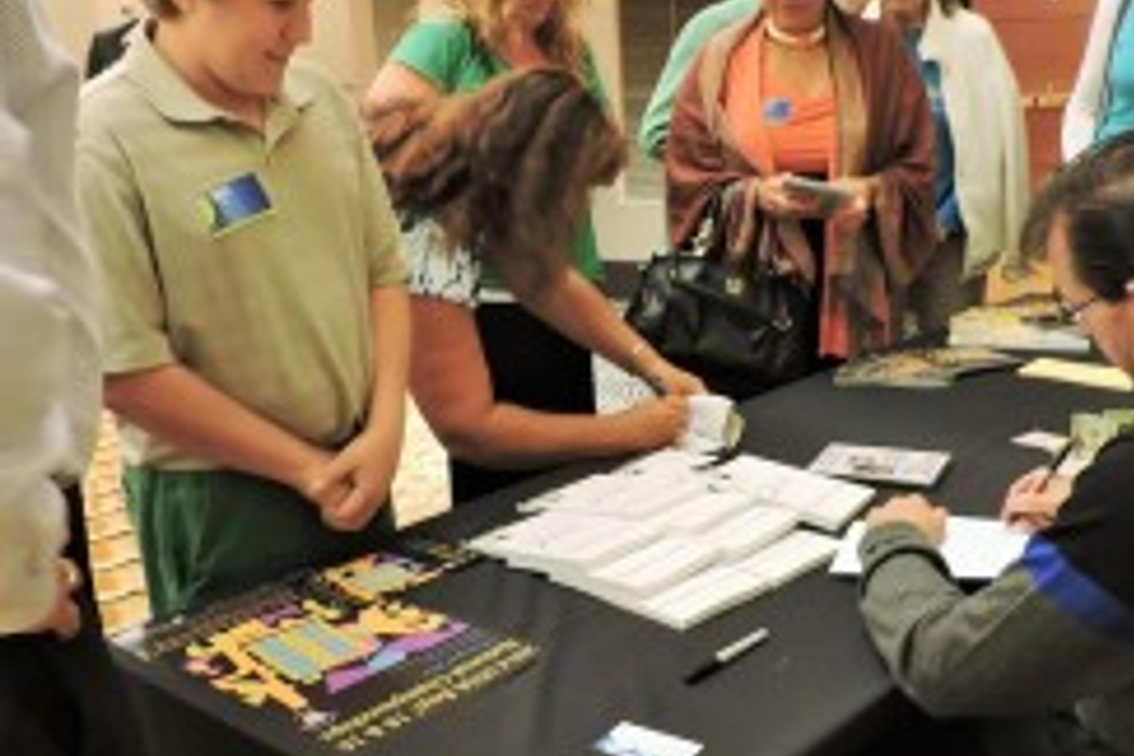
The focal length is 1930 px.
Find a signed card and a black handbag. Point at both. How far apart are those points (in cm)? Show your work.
Signed card: at (648, 747), depth ~ 204.3 cm
Black handbag: at (725, 319), depth ~ 324.6 cm
Gap across the image ~ 53.2 cm
Depth gap = 324.6 - 204.3 = 120.3 cm
Distance = sqrt(gap across the image**2 + depth gap**2) = sqrt(53.2**2 + 120.3**2) = 131.5 cm
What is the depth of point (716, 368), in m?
3.251
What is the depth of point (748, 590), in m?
2.313
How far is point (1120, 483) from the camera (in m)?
2.021
